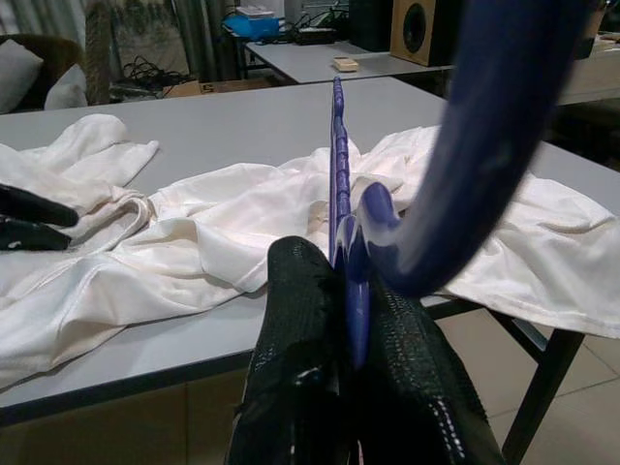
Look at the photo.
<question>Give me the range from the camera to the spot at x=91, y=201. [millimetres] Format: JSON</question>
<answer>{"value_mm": 377}</answer>
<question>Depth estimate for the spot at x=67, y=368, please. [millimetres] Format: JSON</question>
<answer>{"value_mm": 242}</answer>
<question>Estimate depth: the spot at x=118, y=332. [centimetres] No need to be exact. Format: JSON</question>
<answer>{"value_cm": 26}</answer>
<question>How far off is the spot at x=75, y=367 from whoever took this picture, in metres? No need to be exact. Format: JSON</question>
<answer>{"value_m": 0.24}</answer>
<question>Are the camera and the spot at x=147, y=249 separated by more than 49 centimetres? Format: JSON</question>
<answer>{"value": false}</answer>
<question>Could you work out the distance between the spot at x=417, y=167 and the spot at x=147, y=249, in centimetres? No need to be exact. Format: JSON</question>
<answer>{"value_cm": 29}</answer>
